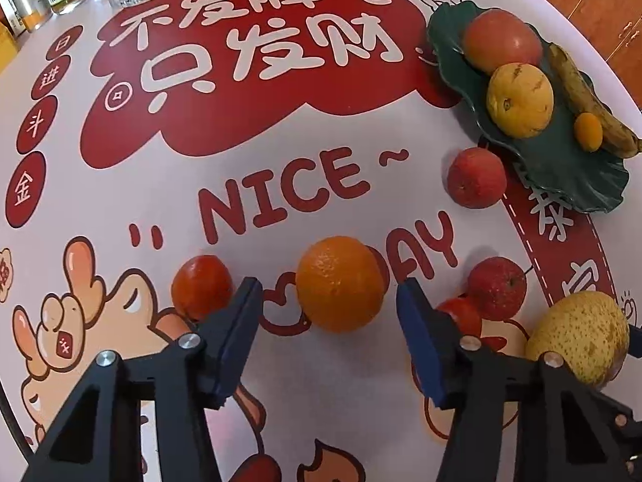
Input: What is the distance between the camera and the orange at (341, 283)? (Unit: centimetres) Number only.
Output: 10.8
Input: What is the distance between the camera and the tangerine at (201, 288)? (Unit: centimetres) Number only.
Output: 11.3
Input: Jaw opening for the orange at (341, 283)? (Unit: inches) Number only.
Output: 1.4
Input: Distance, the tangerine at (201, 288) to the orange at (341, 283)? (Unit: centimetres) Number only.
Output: 5.8
